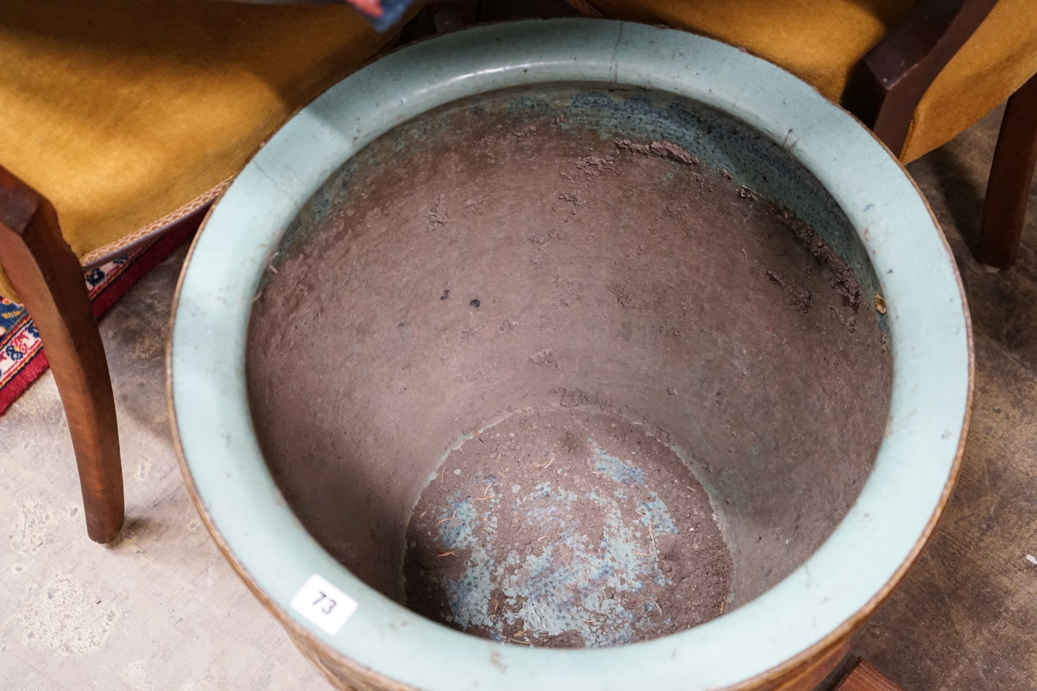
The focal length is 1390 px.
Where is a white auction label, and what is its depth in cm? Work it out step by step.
Location: (324, 604)
Edge pixels: (299, 588), (346, 618)
Span in the image = √((346 − 299)² + (618 − 588)²) = 56 px
Actual span ≈ 3.4 cm
Distance = focal length × actual span / span in the image = 1390 × 3.4 / 56 = 84.4 cm
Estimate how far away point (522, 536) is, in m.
1.186
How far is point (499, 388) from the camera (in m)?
1.235
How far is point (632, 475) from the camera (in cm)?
121.6
